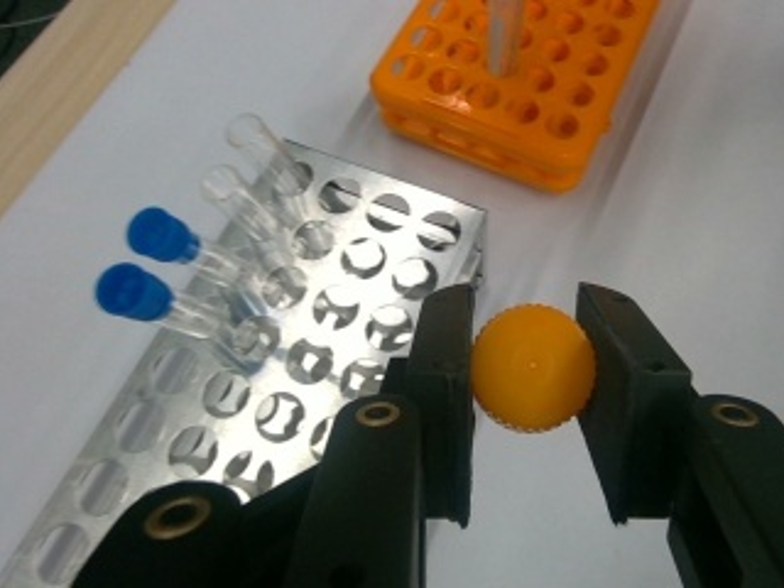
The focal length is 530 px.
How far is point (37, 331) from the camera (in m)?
0.29
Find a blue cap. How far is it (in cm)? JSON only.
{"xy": [162, 238], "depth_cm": 17.0}
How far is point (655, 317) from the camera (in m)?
0.29
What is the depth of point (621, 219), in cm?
30.8
